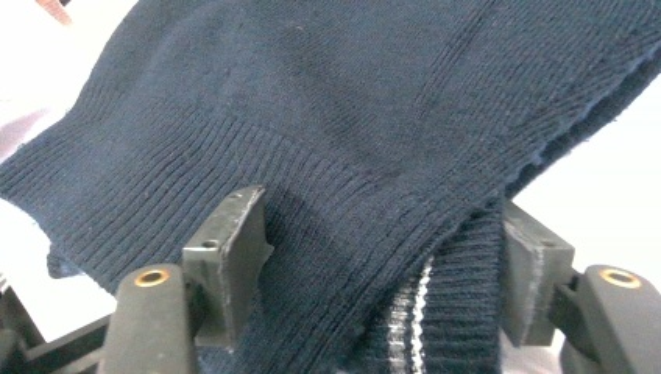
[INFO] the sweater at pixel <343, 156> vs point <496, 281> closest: Point <496, 281>.
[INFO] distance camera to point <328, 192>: 9 cm.
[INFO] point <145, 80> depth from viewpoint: 16 cm.
